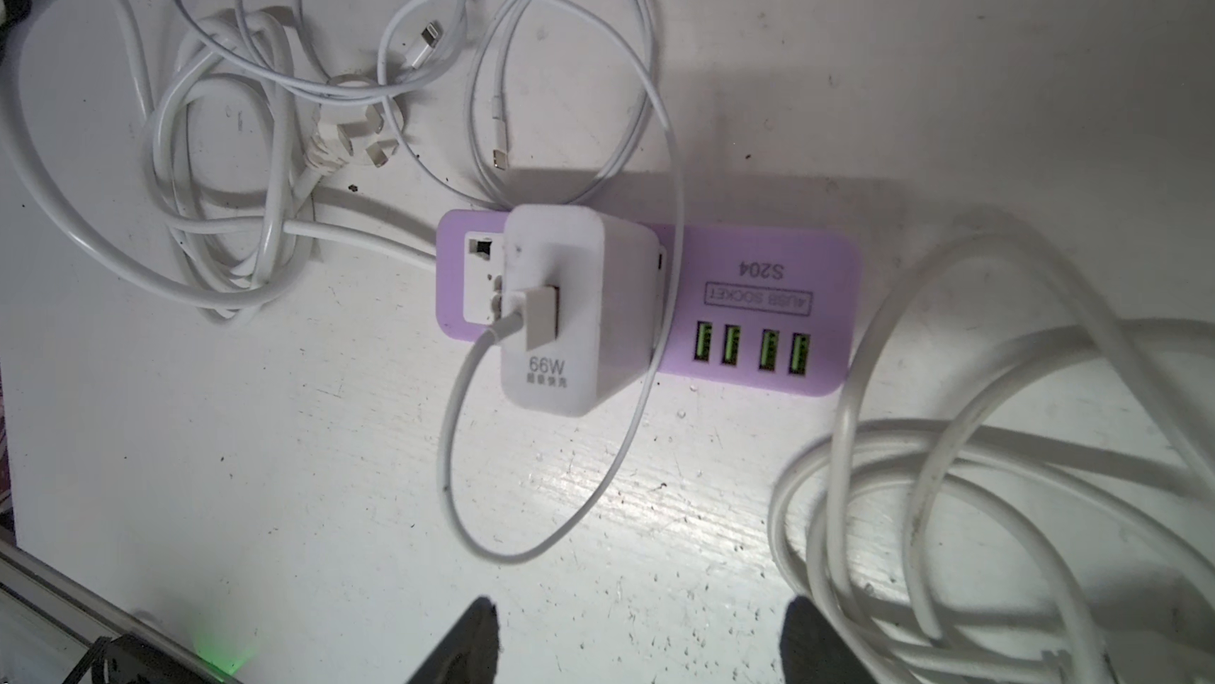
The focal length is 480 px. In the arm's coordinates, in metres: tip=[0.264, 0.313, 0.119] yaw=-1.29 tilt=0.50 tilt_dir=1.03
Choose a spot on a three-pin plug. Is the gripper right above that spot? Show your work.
Three-pin plug: pixel (355, 139)
Where the gripper would land: (731, 452)
Offset right in the picture ≈ -0.178 m
Offset up in the picture ≈ 0.129 m
Picture right, in the arm's axes = (cos(yaw), sin(yaw)) = (cos(-1.29), sin(-1.29)) = (0.277, -0.961)
Picture up, in the arm's axes = (-sin(yaw), cos(yaw)) = (0.961, 0.277)
Move = offset right · picture right + offset up · picture up = -0.178 · (0.277, -0.961) + 0.129 · (0.961, 0.277) = (0.075, 0.207) m
Target = tip + move = (0.264, 0.313) + (0.075, 0.207) = (0.339, 0.520) m
Distance to move = √(0.075² + 0.207²) = 0.220 m
Lined up (within 0.02 m)? 0.220 ≥ 0.02, so no
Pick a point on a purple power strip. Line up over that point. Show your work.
Purple power strip: pixel (761, 283)
Where the gripper would land: (731, 452)
Offset right in the picture ≈ 0.014 m
Offset up in the picture ≈ 0.064 m
Picture right, in the arm's axes = (cos(yaw), sin(yaw)) = (cos(-1.29), sin(-1.29)) = (0.277, -0.961)
Picture up, in the arm's axes = (-sin(yaw), cos(yaw)) = (0.961, 0.277)
Move = offset right · picture right + offset up · picture up = 0.014 · (0.277, -0.961) + 0.064 · (0.961, 0.277) = (0.065, 0.004) m
Target = tip + move = (0.264, 0.313) + (0.065, 0.004) = (0.329, 0.317) m
Distance to move = √(0.065² + 0.004²) = 0.065 m
Lined up already (within 0.02 m)? 0.065 ≥ 0.02, so no
